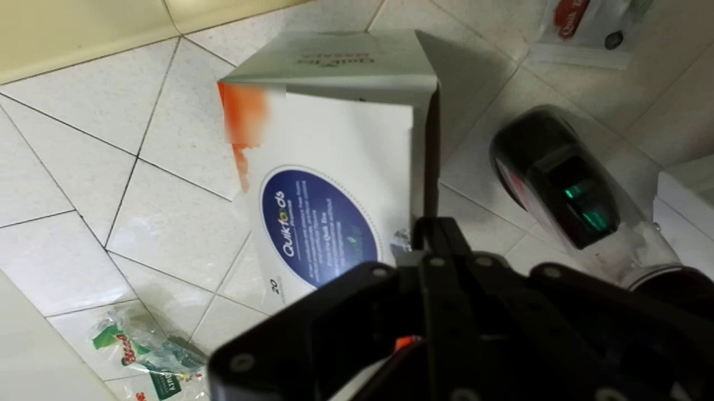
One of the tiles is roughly 0.11 m across.
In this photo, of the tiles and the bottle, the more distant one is the tiles.
